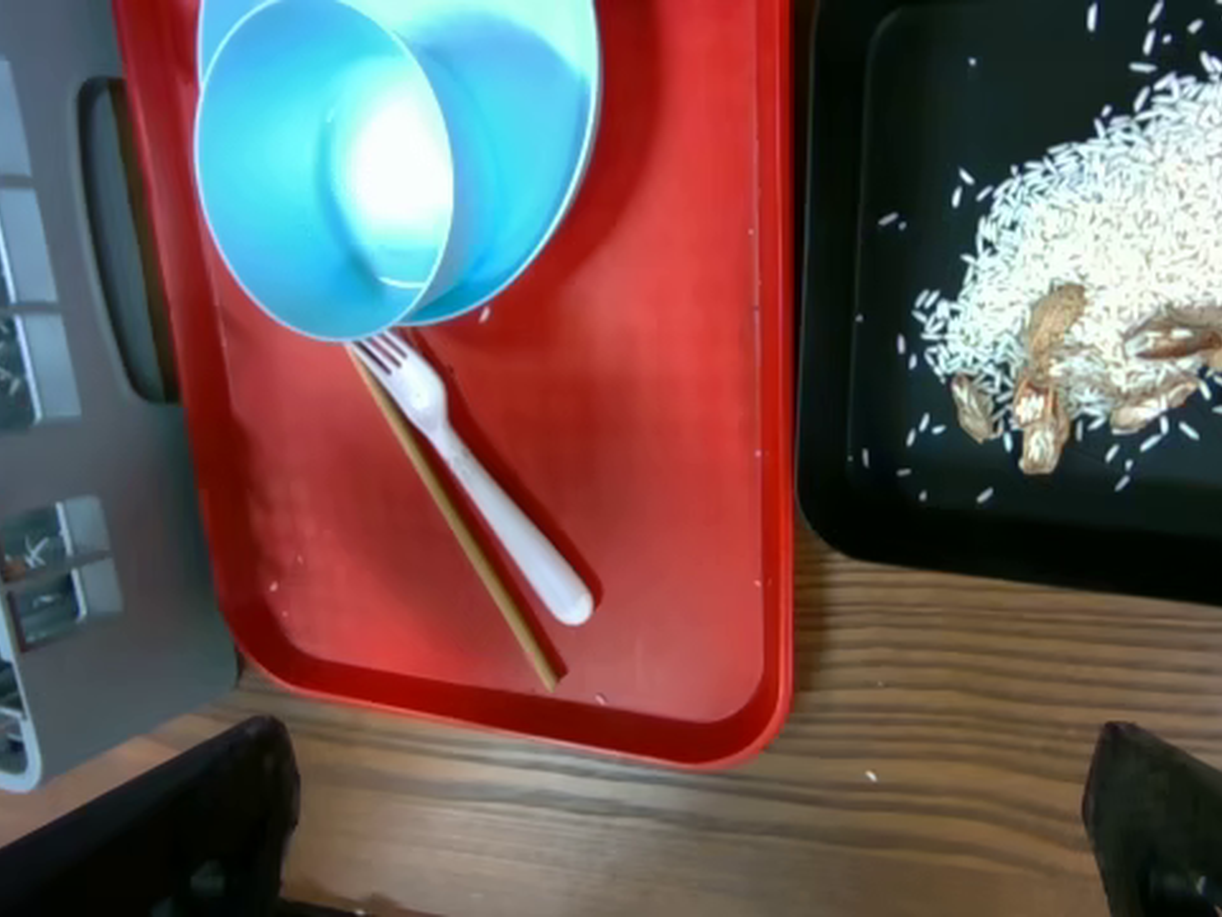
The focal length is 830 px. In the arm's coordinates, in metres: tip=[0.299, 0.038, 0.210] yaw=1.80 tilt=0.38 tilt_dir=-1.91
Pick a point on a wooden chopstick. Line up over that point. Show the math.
Wooden chopstick: pixel (378, 393)
Where the gripper would land: (886, 423)
Offset right in the picture ≈ -0.222 m
Offset up in the picture ≈ -0.002 m
Picture right, in the arm's axes = (cos(yaw), sin(yaw)) = (cos(1.80), sin(1.80)) = (-0.227, 0.974)
Picture up, in the arm's axes = (-sin(yaw), cos(yaw)) = (-0.974, -0.227)
Move = offset right × picture right + offset up × picture up = -0.222 × (-0.227, 0.974) + (-0.002) × (-0.974, -0.227) = (0.052, -0.216) m
Target = tip + move = (0.299, 0.038) + (0.052, -0.216) = (0.351, -0.178) m
Length of the move = √(0.052² + (-0.216)²) = 0.222 m
Lined up to begin with (within 0.02 m)? 0.222 ≥ 0.02, so no
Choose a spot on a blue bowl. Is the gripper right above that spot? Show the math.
Blue bowl: pixel (337, 156)
Where the gripper would land: (886, 423)
Offset right in the picture ≈ -0.232 m
Offset up in the picture ≈ 0.099 m
Picture right, in the arm's axes = (cos(yaw), sin(yaw)) = (cos(1.80), sin(1.80)) = (-0.227, 0.974)
Picture up, in the arm's axes = (-sin(yaw), cos(yaw)) = (-0.974, -0.227)
Move = offset right × picture right + offset up × picture up = -0.232 × (-0.227, 0.974) + 0.099 × (-0.974, -0.227) = (-0.044, -0.248) m
Target = tip + move = (0.299, 0.038) + (-0.044, -0.248) = (0.255, -0.210) m
Length of the move = √((-0.044)² + (-0.248)²) = 0.252 m
Lined up (within 0.02 m)? 0.252 ≥ 0.02, so no
